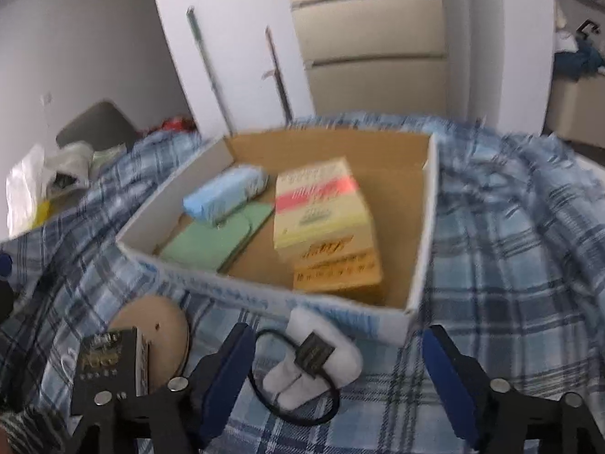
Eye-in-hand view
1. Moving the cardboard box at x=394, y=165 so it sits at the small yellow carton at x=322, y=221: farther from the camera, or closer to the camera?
closer
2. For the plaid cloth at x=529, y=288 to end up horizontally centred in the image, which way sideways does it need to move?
left
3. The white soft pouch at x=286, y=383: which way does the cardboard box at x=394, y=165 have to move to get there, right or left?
left
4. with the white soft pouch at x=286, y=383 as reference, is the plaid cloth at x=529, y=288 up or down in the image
up
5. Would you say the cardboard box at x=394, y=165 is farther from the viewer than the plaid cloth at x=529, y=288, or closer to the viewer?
farther
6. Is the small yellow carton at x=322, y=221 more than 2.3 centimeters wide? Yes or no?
Yes
